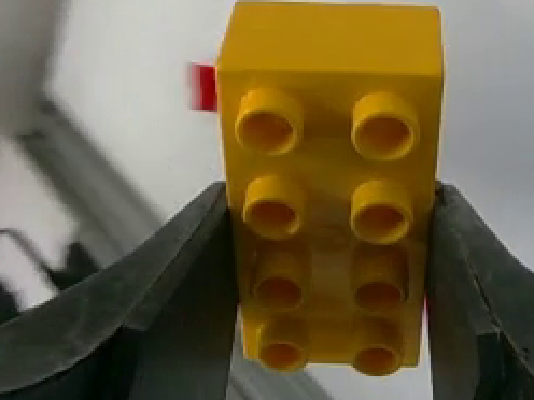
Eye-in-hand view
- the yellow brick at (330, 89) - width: 3.1 centimeters
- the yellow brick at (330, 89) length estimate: 6.0 centimeters
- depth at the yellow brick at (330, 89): 11.9 centimeters
